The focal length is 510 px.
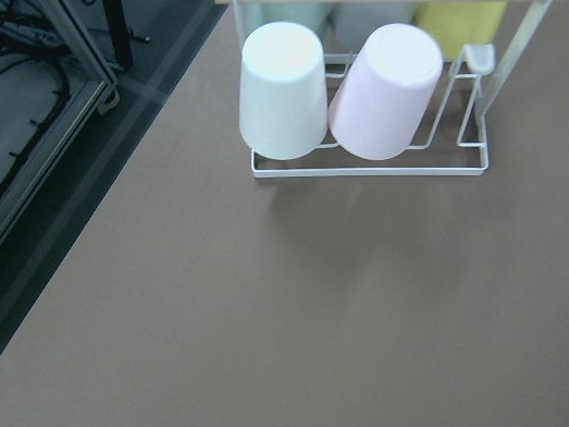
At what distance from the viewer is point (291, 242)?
0.483 meters

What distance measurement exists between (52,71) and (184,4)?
469mm

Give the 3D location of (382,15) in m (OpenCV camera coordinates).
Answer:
(0.080, -0.161, 0.416)

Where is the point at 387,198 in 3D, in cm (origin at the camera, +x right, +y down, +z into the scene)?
(10.1, -1.4, 49.2)

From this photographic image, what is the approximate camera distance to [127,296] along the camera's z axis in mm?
472

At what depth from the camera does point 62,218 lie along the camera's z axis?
4.619 ft

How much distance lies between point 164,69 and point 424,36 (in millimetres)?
1316

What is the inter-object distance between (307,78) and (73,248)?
0.936ft

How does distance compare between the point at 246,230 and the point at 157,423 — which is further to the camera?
the point at 246,230

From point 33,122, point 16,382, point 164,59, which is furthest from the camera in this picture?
point 164,59

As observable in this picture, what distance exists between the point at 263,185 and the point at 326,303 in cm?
13.1

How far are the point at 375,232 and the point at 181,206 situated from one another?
7.51 inches

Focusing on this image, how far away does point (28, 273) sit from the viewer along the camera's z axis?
1.359 metres

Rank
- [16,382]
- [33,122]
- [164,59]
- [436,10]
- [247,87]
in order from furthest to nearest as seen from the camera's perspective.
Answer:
[164,59]
[33,122]
[16,382]
[436,10]
[247,87]

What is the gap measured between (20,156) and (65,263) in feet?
3.286

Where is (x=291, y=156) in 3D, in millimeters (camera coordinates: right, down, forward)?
(5, -47, 415)

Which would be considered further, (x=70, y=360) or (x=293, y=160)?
(x=293, y=160)

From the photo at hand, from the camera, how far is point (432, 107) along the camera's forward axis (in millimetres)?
521

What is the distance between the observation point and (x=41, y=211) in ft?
4.647

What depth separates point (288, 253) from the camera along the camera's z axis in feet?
1.572

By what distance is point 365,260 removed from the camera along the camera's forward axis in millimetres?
473

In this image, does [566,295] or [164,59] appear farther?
[164,59]

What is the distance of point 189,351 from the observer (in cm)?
45.3
